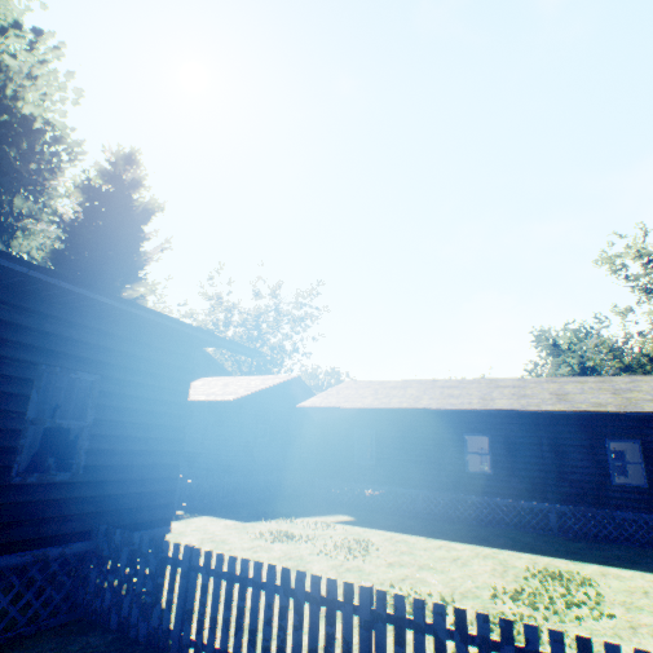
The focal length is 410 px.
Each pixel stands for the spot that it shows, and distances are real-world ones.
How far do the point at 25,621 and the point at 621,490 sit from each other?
59.2ft

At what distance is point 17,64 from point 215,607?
64.6 feet

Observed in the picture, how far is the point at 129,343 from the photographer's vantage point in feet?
23.5

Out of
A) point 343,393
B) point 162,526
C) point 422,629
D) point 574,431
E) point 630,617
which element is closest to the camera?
point 422,629

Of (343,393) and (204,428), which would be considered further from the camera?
(343,393)

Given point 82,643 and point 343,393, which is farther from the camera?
point 343,393

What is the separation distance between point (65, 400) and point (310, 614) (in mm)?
8209

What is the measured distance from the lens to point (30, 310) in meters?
5.65

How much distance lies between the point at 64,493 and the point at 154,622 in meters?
2.22

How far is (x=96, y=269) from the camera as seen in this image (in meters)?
16.6

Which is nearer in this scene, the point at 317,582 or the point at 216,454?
the point at 317,582

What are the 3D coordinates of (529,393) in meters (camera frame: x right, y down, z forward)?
(8.89, 2.95, 19.07)

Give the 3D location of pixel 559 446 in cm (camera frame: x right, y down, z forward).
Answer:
(900, 468, 1696)

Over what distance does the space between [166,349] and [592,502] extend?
1637 cm

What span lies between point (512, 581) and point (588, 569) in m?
3.19

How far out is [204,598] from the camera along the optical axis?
5.22 metres

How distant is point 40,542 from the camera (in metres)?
5.59

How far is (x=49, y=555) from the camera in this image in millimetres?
5593

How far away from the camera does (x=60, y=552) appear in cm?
572

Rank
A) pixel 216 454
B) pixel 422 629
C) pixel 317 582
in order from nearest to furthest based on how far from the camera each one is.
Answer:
pixel 422 629, pixel 317 582, pixel 216 454

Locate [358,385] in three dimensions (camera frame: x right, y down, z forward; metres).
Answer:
(1.80, 3.49, 24.74)

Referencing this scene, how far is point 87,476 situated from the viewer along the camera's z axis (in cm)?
627

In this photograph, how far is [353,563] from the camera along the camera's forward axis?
33.8 feet
